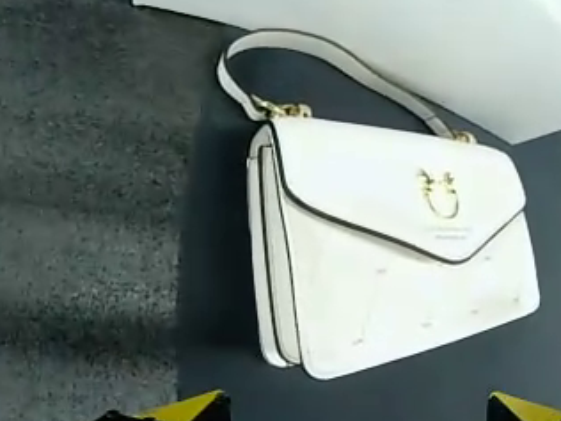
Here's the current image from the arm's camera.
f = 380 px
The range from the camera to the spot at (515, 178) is 24.6 cm.
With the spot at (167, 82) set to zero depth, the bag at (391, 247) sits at -4.4 cm.
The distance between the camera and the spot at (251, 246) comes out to 22.9 cm.
